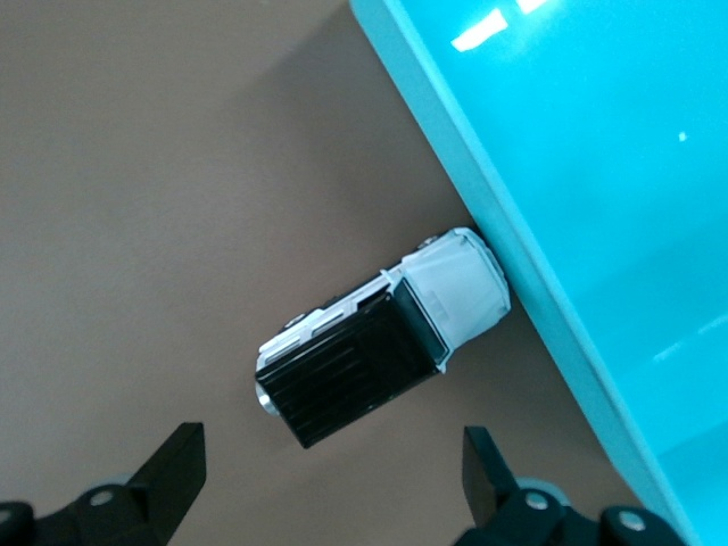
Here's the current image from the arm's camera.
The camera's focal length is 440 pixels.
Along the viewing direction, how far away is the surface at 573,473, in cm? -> about 24.9 cm
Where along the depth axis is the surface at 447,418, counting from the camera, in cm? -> about 24.6 cm
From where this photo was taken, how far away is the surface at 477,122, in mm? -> about 223 mm
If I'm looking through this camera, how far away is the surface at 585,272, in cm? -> about 23.4 cm
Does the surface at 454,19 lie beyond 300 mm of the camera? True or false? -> false
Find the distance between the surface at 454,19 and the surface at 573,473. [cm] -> about 25.3 cm
